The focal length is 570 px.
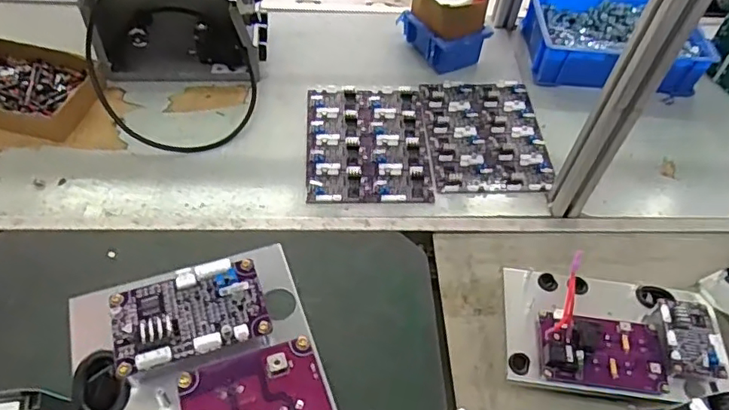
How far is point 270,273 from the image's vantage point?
1.308 ft

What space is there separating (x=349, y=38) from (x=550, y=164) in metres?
0.444

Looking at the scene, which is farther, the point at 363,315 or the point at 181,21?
the point at 181,21

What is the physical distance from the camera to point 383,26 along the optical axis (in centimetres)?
110.8

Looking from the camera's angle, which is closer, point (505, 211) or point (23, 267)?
point (23, 267)

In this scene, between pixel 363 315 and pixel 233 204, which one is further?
pixel 233 204

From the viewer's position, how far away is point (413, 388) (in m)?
0.669

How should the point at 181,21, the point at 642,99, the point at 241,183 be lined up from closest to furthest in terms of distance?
the point at 642,99 → the point at 241,183 → the point at 181,21

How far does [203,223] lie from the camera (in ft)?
2.576

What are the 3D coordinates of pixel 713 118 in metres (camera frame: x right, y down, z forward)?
(0.623, -0.154, 1.017)

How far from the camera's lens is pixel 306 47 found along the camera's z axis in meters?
1.029

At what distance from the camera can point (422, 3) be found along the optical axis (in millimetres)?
969

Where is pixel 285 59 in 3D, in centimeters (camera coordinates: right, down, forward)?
(-13.7, -25.4, 99.1)

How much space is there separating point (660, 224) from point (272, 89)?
2.086 feet

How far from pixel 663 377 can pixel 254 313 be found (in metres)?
0.499

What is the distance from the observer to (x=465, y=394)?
67.0 centimetres

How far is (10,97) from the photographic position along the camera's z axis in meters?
0.866

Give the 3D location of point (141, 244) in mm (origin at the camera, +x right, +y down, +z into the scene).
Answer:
(-296, 52, 755)

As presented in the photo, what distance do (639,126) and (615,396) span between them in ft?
1.808

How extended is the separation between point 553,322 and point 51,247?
24.76 inches

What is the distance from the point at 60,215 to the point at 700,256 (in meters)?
0.870

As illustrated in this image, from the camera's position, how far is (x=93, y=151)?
0.852m

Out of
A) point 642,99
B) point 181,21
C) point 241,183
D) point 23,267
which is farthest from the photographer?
point 181,21
